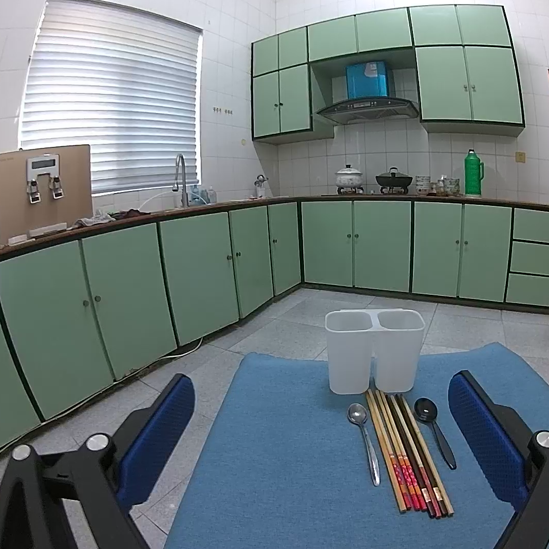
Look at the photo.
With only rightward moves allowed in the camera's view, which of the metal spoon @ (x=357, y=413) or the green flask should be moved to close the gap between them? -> The metal spoon.
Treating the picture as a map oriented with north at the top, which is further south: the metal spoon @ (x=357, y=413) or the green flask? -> The metal spoon.
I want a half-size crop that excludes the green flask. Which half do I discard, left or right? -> Right.
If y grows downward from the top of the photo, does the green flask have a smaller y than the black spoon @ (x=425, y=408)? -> Yes.
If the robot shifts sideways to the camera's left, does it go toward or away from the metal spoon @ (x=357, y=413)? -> Away from.
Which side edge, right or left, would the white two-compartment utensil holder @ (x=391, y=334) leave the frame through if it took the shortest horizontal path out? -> Right.
